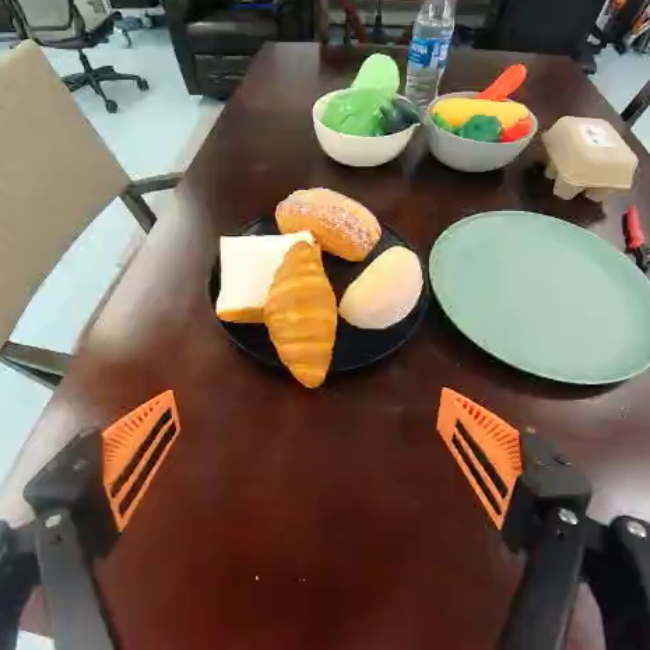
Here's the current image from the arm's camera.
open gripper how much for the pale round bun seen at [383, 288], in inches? Approx. 2.5 inches.
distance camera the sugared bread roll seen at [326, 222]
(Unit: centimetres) Approx. 39.6 centimetres.
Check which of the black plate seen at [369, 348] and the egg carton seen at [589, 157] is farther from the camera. The egg carton.
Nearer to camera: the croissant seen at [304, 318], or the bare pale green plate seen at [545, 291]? The croissant.
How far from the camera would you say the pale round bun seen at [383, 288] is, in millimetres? Approx. 339 millimetres.
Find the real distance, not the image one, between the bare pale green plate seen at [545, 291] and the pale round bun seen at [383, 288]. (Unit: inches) Approx. 8.4 inches.
